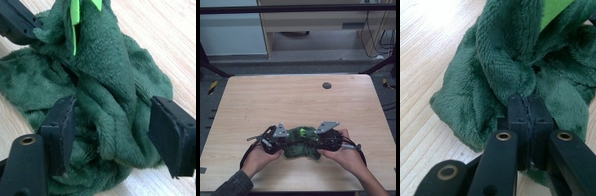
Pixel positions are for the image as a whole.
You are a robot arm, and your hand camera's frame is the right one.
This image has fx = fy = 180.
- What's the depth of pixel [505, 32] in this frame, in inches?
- Pixel [505, 32] appears at a camera distance of 3 inches.
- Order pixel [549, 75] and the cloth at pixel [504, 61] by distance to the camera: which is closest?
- For pixel [549, 75] versus the cloth at pixel [504, 61], closer to the camera is the cloth at pixel [504, 61].
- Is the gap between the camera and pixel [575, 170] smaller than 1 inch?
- No
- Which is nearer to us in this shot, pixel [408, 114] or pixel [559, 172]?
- Checking pixel [408, 114] against pixel [559, 172], the one with less depth is pixel [559, 172].
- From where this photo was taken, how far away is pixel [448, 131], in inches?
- From where the picture was taken, pixel [448, 131] is about 6 inches away.
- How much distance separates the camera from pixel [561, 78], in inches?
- The scene depth at pixel [561, 78] is 6 inches.
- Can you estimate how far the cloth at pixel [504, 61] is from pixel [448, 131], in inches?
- The Euclidean distance from pixel [448, 131] to the cloth at pixel [504, 61] measures 4 inches.
